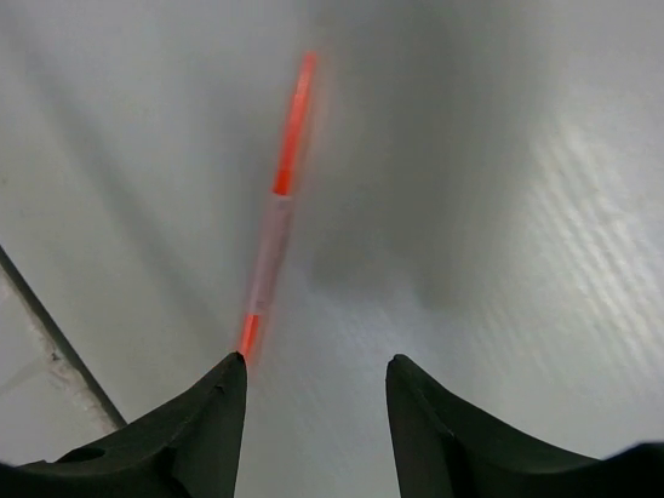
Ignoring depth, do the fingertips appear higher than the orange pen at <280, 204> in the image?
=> No.
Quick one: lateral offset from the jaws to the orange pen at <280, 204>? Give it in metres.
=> Left: 0.013 metres.
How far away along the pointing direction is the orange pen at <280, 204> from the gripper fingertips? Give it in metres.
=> 0.055 metres.
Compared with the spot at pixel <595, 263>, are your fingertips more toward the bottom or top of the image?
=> Bottom.
